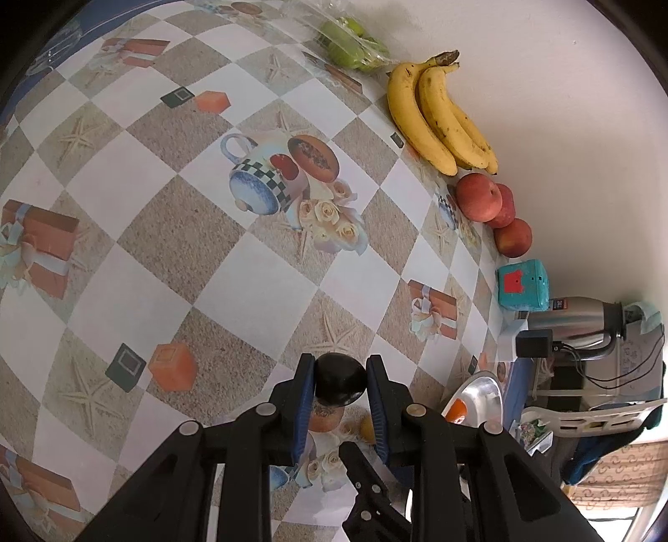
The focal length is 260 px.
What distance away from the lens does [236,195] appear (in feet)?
0.523

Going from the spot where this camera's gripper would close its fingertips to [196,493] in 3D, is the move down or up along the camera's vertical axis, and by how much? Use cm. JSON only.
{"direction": "down", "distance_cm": 1.7}

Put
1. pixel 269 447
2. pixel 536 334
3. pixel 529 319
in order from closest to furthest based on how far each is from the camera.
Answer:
pixel 269 447 → pixel 536 334 → pixel 529 319

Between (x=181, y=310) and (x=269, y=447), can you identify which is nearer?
(x=269, y=447)

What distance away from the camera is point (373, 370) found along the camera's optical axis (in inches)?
4.13

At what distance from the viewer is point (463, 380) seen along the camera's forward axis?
0.974 ft

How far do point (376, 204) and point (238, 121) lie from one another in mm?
147

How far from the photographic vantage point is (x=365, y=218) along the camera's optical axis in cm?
22.3

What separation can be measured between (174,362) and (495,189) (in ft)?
1.366

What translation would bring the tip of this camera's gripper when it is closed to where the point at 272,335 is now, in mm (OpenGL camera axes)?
(-44, 7, -35)

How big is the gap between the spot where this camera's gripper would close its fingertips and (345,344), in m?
0.069

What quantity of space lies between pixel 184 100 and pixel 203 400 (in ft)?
0.736

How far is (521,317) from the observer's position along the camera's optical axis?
46.1 cm

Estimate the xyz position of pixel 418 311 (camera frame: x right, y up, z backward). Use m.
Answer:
(0.080, -0.018, -0.251)

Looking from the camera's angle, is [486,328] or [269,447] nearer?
[269,447]

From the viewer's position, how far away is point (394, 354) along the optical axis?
22.7 cm

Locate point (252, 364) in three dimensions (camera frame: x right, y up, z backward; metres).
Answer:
(-0.056, -0.046, -0.156)

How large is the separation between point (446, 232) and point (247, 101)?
26.8 cm

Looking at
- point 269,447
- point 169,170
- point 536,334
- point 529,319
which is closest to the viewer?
point 269,447

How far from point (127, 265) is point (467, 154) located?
0.374 meters

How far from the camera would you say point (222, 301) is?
149 mm

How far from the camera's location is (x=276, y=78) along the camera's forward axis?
0.179m

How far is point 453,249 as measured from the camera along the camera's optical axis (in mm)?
302

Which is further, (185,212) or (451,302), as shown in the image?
(451,302)

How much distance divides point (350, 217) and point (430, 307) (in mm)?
128

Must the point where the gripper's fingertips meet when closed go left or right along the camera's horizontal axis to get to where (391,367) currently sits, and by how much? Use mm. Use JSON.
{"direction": "right", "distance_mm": 48}

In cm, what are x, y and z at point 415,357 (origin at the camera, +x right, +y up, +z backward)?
(7.6, -6.4, -24.3)
